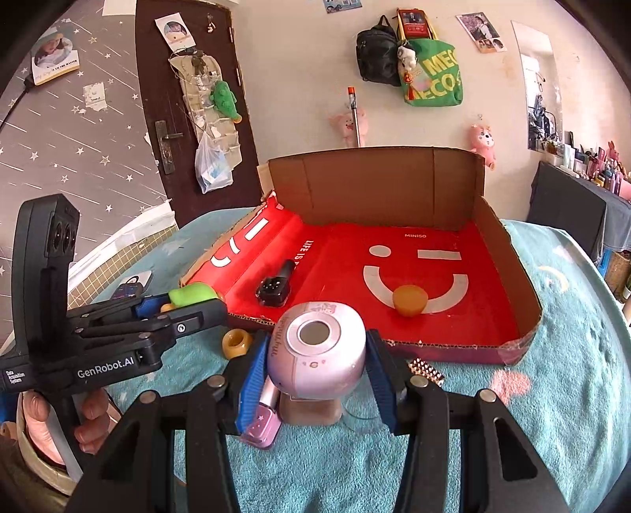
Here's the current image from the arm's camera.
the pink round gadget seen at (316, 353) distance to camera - 9.8cm
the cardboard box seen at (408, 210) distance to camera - 36.4cm
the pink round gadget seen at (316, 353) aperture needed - 4.3cm
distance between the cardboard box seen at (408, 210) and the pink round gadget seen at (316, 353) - 33.4cm
